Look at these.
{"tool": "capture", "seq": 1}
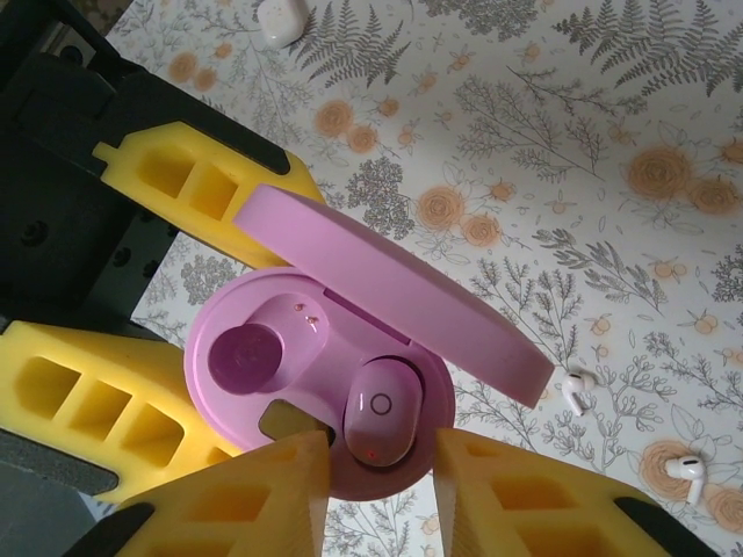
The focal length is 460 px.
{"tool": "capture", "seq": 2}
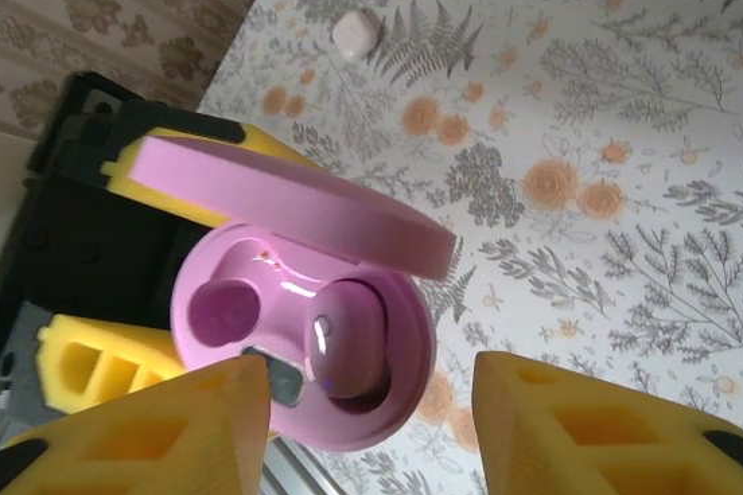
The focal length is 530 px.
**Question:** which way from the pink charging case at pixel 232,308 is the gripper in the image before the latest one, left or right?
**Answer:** right

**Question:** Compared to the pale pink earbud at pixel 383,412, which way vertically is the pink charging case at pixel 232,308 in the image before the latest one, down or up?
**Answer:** up

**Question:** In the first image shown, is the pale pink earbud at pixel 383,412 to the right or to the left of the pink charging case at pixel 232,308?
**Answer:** right

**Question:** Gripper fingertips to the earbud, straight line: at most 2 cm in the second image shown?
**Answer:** yes

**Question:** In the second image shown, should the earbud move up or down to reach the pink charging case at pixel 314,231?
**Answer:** up

